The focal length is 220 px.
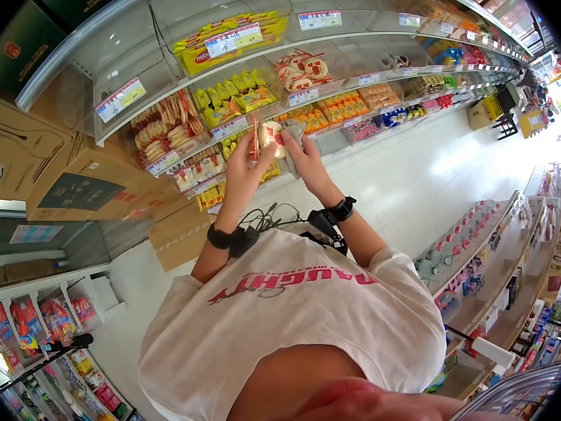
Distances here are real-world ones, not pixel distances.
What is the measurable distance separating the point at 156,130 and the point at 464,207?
2.590m

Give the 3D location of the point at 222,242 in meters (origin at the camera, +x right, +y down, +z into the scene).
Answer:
(-0.111, 0.062, 0.402)

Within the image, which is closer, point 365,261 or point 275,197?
point 365,261

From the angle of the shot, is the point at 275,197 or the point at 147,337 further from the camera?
the point at 275,197

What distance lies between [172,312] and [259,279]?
0.150m

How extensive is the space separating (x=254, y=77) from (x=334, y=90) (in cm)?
28.3

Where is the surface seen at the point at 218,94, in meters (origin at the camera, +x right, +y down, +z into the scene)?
(-0.201, -0.381, 0.614)

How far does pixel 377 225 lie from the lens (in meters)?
1.843

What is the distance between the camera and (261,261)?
0.405m

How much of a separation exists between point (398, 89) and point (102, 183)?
4.651 feet

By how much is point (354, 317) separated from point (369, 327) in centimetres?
2.3

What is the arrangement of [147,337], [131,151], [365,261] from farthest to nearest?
[131,151] → [365,261] → [147,337]

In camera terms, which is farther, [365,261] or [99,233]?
[99,233]

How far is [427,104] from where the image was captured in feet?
4.031

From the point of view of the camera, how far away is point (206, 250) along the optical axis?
0.418 m

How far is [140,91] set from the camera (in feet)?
0.945

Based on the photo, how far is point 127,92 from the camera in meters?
0.275

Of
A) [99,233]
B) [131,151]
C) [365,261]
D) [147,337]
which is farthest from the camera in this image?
[99,233]

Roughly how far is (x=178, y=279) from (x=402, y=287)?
420mm

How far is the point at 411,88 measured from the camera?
3.455 ft

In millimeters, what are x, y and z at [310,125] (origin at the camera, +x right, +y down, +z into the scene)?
(138, -382, 911)

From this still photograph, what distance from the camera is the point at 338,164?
168.7 cm

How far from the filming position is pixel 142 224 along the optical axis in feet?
5.141
